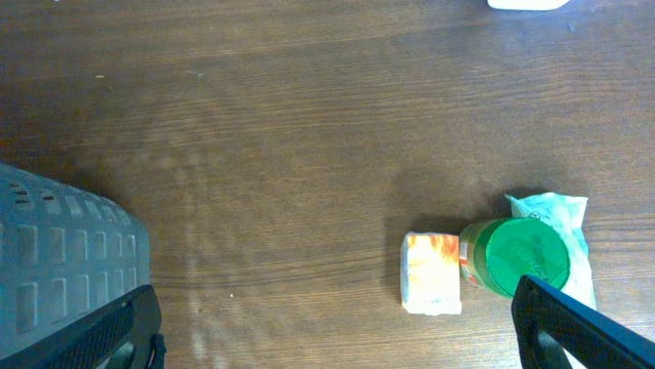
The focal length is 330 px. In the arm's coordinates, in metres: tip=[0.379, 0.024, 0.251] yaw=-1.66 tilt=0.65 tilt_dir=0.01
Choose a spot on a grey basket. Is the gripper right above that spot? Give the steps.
Grey basket: at (74, 242)
Where the gripper would land: (345, 264)
Gap right in the image ≈ -0.195 m
Gap up in the image ≈ 0.019 m
Image right, in the arm's axes = (cos(yaw), sin(yaw)) = (cos(-1.66), sin(-1.66)) = (-0.089, -0.996)
Image up, in the arm's axes = (-sin(yaw), cos(yaw)) = (0.996, -0.089)
Move = gap right × image right + gap up × image up = -0.195 × (-0.089, -0.996) + 0.019 × (0.996, -0.089) = (0.036, 0.193) m
New position = tip + move = (0.379, 0.024) + (0.036, 0.193) = (0.415, 0.217) m
Length of the move = √(0.036² + 0.193²) = 0.196 m
Lined up (within 0.02 m)? 0.196 ≥ 0.02, so no
